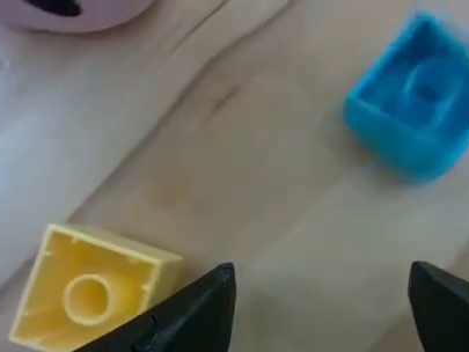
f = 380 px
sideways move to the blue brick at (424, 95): 1.1 inches right
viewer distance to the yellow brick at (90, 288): 3.9 inches
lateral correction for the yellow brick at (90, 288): left
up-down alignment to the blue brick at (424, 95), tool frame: 2.0 inches up
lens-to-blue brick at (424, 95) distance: 4.1 inches
